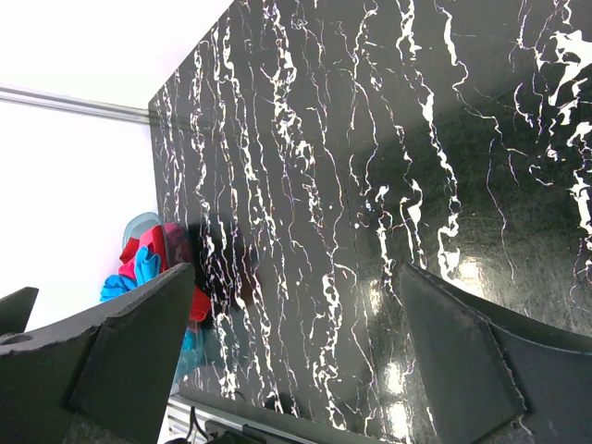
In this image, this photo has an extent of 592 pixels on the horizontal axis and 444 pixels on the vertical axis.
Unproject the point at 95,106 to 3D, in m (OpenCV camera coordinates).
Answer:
(-0.500, -0.292, 0.880)

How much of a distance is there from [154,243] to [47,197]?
32.2cm

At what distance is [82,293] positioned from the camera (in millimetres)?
802

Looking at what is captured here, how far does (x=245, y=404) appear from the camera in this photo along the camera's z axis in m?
0.64

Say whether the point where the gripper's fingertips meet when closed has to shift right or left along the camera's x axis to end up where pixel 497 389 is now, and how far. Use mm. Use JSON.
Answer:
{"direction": "right", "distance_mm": 45}

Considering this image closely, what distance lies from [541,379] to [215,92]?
28.09 inches

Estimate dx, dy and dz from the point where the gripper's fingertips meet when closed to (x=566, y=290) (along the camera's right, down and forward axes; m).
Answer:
(0.218, 0.033, 0.142)

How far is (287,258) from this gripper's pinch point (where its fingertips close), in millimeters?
395

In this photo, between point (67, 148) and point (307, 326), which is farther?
point (67, 148)

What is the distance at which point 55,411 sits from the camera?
66mm

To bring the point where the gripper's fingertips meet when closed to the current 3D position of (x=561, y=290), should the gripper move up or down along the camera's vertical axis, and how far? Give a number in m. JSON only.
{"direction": "down", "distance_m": 0.034}

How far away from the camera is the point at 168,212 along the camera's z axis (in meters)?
0.85

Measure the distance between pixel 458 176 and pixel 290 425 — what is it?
438 mm

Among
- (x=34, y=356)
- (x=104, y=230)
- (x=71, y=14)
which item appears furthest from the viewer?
(x=104, y=230)

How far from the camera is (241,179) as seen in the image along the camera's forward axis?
627 millimetres

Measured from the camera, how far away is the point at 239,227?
63.4 cm

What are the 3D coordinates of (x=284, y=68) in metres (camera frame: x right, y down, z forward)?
(-0.023, -0.235, 0.540)

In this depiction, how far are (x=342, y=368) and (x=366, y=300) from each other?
103mm

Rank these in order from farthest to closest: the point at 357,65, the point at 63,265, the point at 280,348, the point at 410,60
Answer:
the point at 63,265, the point at 280,348, the point at 357,65, the point at 410,60

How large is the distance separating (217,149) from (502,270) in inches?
20.67

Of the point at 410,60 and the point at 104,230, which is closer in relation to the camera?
the point at 410,60

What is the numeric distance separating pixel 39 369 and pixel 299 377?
0.51m

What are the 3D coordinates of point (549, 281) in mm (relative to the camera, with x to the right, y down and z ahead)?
(209, 46, 299)

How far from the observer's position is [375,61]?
1.383 ft

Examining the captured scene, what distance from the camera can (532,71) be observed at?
12.02 inches

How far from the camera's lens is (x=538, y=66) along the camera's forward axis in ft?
0.99
